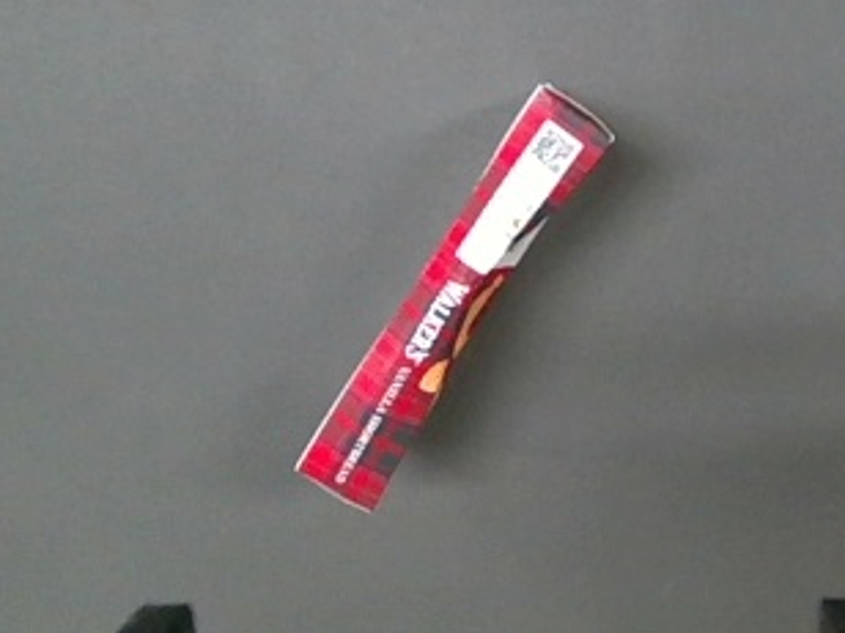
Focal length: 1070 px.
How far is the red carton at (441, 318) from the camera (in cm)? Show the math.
Physical size ≈ 21.9 cm
Opposite edges: (328, 492), (581, 104)
Apparent size = √((581 - 328)² + (492 - 104)²) = 463 px
Depth = focal length · physical size / apparent size = 1070 · 21.9 / 463 = 50.6 cm
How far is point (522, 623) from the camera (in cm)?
60.1
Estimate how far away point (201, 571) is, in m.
0.598
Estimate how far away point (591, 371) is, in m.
0.576
